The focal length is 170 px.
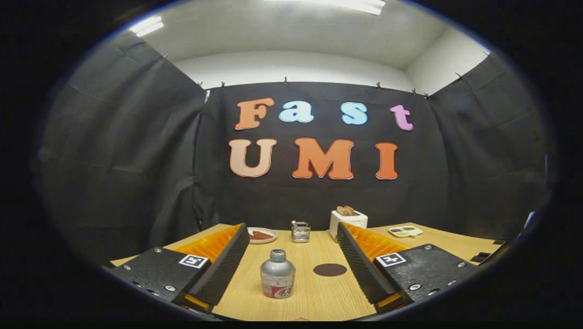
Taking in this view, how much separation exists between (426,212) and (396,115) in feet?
2.661

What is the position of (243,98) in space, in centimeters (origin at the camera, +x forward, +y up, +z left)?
(115.1, 55.1, 34.4)

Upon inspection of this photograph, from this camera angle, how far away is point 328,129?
3.498ft

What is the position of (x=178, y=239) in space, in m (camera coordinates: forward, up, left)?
(0.835, -0.546, 0.712)

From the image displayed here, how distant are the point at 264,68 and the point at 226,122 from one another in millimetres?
825

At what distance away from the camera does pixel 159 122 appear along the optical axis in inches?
31.32

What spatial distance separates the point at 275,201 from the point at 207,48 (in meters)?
2.050

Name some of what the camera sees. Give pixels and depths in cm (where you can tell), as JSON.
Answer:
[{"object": "small clear glass cup", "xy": [300, 231]}, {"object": "white toaster", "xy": [348, 220]}, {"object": "small tray", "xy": [405, 230], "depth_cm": 73.9}, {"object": "plate", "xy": [261, 235], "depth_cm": 79.0}, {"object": "dark round coaster", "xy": [330, 269], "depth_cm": 46.7}, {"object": "wooden table", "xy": [310, 297]}]

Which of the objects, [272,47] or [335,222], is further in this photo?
[272,47]

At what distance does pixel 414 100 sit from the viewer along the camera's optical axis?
105.9cm

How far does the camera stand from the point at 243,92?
3.807 feet

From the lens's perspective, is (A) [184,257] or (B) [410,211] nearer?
(A) [184,257]

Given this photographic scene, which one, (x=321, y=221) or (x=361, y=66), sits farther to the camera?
(x=361, y=66)

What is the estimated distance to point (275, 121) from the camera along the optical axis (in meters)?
1.103

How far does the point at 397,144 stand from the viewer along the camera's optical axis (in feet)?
3.289

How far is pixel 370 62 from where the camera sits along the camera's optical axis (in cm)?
146.4

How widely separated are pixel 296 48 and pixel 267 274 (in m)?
2.088

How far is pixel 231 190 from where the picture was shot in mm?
1061
